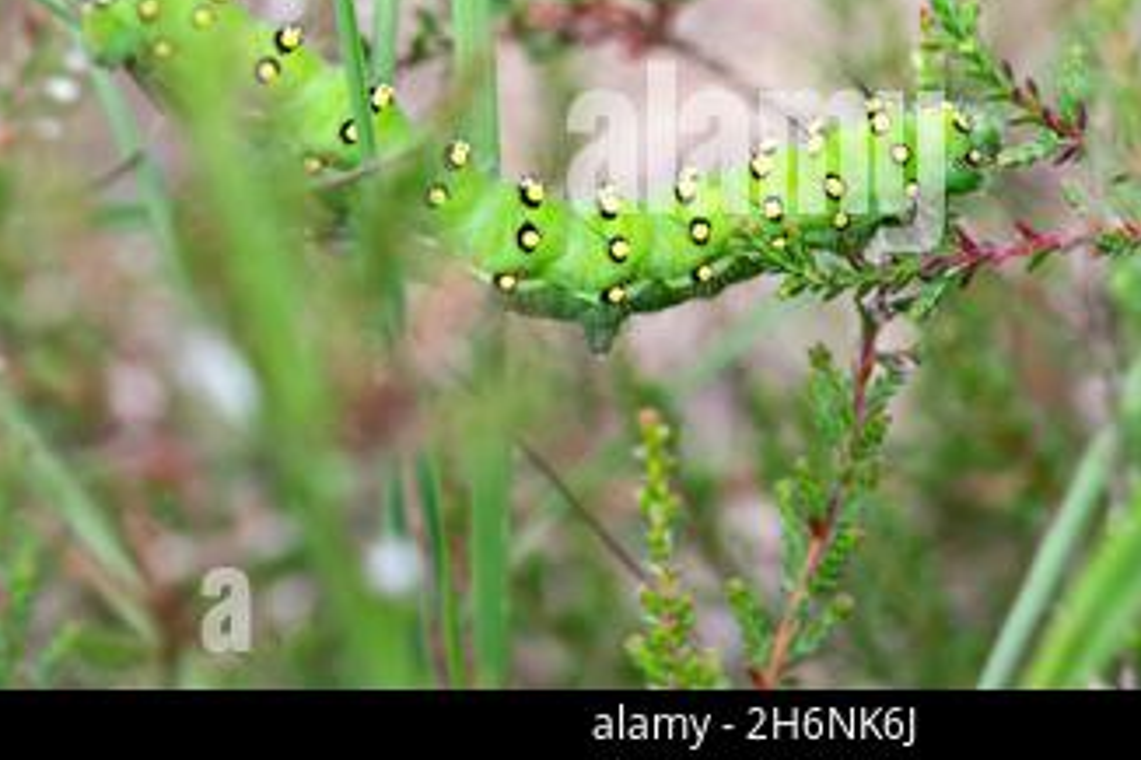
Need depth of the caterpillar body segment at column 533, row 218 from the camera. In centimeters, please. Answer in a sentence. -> The caterpillar body segment at column 533, row 218 is at a depth of 17.6 cm.
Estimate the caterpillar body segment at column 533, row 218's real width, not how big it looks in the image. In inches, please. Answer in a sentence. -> The real-world width of the caterpillar body segment at column 533, row 218 is close to 0.3 in.
